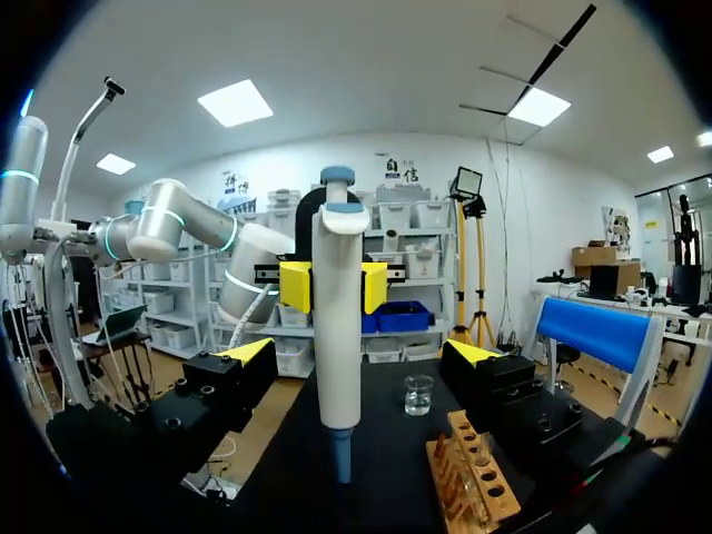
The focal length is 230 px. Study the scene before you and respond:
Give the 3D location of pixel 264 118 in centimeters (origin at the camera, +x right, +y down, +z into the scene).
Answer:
(-101.5, -149.3, 198.5)

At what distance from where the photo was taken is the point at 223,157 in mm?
2568

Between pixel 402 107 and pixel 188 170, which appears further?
pixel 188 170

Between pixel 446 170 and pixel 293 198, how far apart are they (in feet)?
5.61

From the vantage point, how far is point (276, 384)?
187.2 centimetres

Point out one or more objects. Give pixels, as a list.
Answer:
- pipette (337, 323)
- glass beaker (417, 394)
- rack (473, 473)

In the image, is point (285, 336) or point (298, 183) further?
point (298, 183)

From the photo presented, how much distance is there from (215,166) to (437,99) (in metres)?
2.85

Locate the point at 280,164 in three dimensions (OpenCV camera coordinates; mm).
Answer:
(-957, -1154, 2525)

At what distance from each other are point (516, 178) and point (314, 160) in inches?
99.84

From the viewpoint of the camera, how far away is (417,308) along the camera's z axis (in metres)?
2.19

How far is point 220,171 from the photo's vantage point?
256.3cm

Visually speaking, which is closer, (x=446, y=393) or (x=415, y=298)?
(x=446, y=393)

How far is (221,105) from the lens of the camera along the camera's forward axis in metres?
1.55

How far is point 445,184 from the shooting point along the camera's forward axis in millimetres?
2421

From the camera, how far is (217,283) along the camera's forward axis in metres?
2.00

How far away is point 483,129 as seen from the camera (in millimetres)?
2212

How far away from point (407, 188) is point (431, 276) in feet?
3.46
